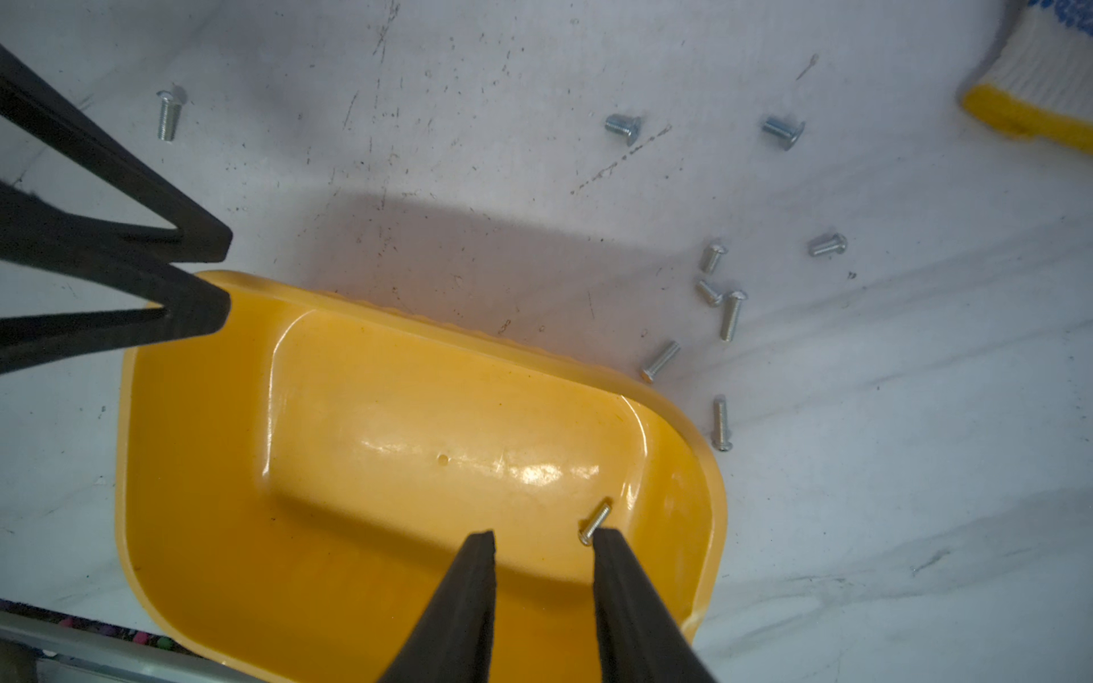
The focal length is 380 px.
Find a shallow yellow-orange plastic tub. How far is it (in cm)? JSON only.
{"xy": [336, 435], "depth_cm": 22.1}
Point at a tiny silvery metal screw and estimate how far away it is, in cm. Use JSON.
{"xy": [669, 349], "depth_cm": 19.4}
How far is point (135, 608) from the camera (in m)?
0.260
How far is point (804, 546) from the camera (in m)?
0.202
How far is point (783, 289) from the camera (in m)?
0.186
